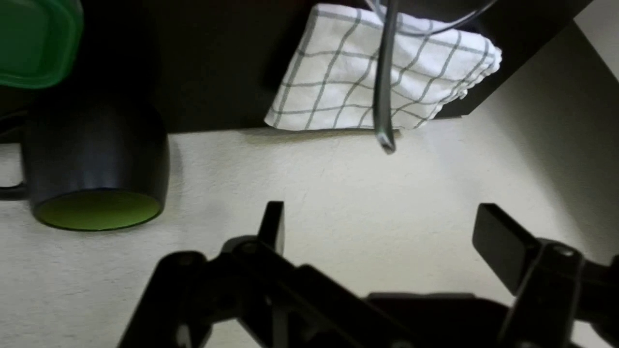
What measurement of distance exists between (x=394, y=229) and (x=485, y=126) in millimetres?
255

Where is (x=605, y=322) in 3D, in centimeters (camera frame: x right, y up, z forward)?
(9.4, -4.7, 11.4)

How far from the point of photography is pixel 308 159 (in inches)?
17.11

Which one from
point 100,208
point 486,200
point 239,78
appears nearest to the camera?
point 100,208

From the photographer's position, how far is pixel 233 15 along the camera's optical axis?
272mm

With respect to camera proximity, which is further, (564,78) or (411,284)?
(564,78)

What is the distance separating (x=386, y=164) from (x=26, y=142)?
369 mm

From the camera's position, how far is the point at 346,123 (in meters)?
0.424

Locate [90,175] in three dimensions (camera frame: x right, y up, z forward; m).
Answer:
(-0.154, 0.000, 0.246)

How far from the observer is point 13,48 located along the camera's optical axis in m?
0.213

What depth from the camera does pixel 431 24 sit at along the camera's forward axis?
0.328 metres

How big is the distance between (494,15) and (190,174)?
1.137ft

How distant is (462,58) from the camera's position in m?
0.357

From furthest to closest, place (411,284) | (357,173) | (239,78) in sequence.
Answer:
(357,173) → (411,284) → (239,78)

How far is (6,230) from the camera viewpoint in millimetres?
314

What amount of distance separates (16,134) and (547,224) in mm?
642

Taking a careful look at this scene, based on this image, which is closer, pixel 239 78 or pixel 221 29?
pixel 221 29

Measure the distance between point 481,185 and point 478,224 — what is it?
37.7 centimetres

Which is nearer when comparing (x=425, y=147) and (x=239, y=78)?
(x=239, y=78)

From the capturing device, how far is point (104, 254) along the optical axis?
0.326 metres

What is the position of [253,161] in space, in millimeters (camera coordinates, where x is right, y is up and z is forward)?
(-69, 17, 412)

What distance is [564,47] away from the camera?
2.356 feet

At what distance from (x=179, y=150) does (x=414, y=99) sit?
265mm
